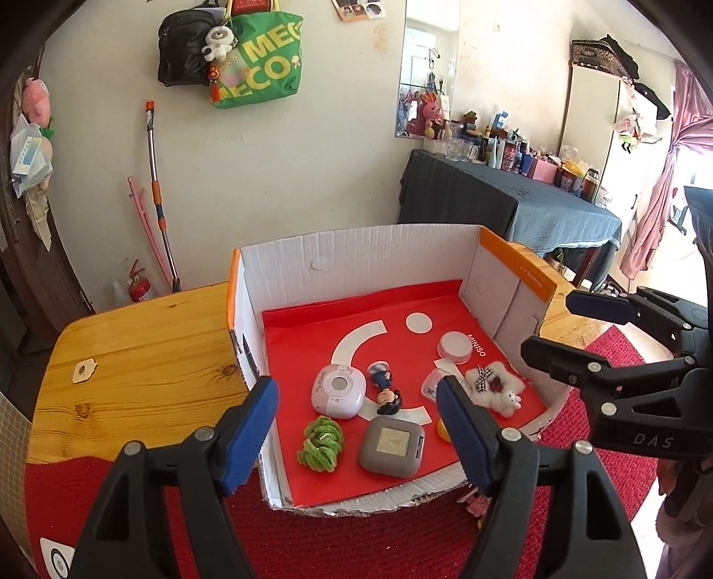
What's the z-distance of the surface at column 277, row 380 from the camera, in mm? It's about 232 millimeters away.
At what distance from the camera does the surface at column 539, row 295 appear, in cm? The camera is 20.6 centimeters from the surface at column 539, row 295.
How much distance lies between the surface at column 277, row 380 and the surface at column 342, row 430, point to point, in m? ~0.074 meters
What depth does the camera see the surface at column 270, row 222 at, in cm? It's roughly 104.8 centimeters from the lens.
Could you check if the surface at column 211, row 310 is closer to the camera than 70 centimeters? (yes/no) yes
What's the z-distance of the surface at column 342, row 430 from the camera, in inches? Roughly 7.8 inches.
